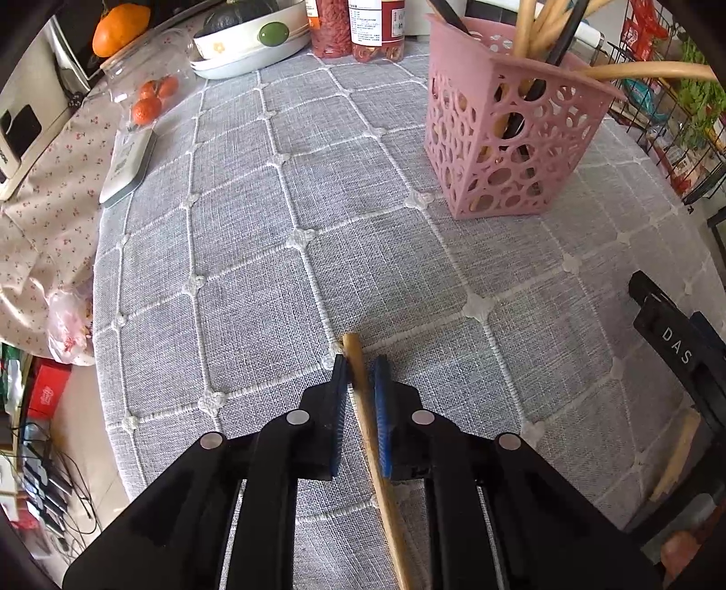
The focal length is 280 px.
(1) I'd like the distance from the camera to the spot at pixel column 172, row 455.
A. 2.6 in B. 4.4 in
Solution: B. 4.4 in
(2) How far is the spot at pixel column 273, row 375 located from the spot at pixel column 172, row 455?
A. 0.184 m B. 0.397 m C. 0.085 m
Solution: C. 0.085 m
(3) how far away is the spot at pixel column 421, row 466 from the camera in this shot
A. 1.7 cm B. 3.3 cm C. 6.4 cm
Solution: C. 6.4 cm
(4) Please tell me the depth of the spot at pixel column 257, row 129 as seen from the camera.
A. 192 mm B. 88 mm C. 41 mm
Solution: A. 192 mm
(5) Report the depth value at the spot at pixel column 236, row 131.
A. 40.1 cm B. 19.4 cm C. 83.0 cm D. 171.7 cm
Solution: B. 19.4 cm
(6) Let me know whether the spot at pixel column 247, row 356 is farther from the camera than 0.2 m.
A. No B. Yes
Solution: A. No
